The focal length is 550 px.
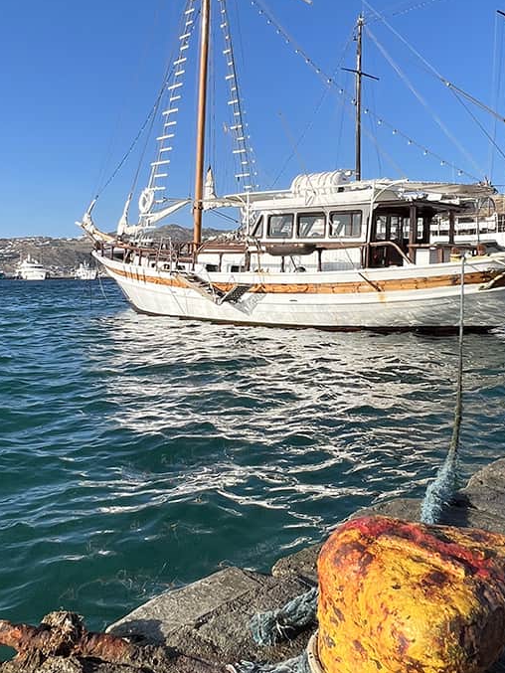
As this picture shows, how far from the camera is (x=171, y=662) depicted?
2.60m

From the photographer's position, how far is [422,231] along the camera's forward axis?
19923 mm

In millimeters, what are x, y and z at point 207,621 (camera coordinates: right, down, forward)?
(-228, 1433, 2950)

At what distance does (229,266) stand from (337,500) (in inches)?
625

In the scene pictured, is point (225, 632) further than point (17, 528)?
No

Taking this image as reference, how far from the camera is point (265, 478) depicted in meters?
6.39

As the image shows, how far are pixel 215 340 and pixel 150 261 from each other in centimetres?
768

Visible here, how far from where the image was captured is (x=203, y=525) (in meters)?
5.25

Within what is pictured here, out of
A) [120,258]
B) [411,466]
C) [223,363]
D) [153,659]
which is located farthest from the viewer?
[120,258]

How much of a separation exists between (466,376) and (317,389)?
133 inches

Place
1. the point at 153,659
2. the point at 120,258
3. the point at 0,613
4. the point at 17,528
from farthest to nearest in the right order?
1. the point at 120,258
2. the point at 17,528
3. the point at 0,613
4. the point at 153,659

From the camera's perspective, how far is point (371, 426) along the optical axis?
8245 mm

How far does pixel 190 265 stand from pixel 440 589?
20806 mm

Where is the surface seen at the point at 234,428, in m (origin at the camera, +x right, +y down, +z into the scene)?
(-0.27, 1.34, 8.33)

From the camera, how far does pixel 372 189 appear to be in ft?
58.0

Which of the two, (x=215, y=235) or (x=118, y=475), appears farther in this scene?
(x=215, y=235)

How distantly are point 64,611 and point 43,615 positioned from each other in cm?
140

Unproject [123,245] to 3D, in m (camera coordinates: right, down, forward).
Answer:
(-6.02, -4.32, 25.56)

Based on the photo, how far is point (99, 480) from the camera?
641cm

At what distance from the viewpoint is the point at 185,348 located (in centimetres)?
1595

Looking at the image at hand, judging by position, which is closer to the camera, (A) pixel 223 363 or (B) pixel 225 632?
(B) pixel 225 632

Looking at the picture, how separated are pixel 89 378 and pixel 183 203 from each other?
49.8 ft

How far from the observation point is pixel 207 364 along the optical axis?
13.5 meters
